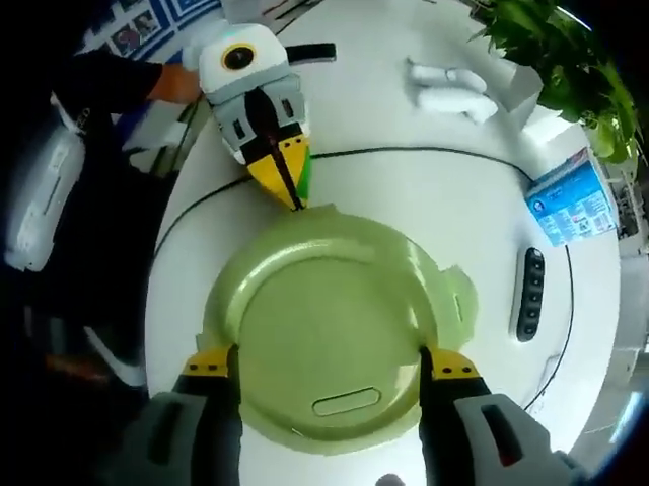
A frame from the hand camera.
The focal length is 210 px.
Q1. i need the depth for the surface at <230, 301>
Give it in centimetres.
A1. 11.3

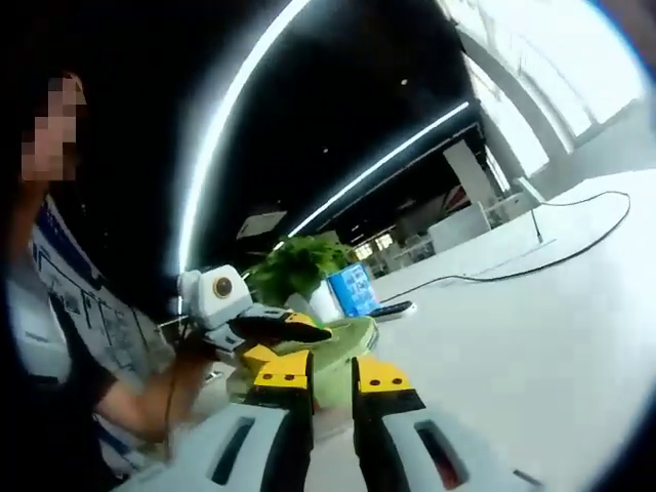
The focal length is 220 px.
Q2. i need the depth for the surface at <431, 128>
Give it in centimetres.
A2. 334.5

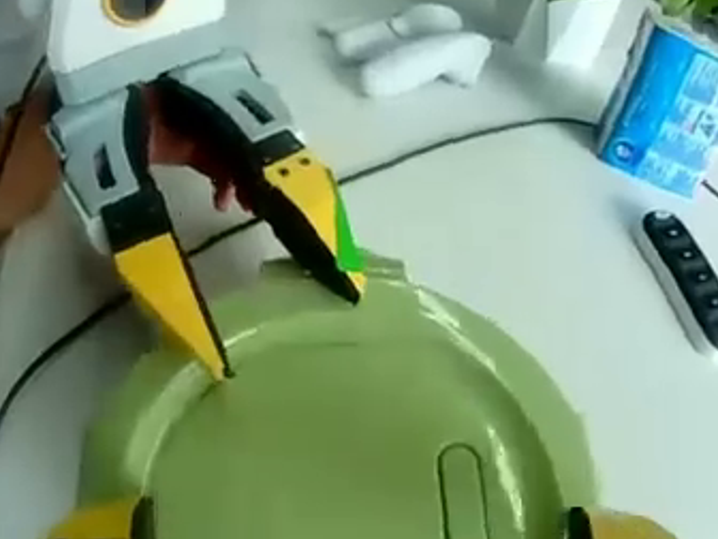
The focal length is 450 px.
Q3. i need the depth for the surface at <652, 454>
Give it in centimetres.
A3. 19.3

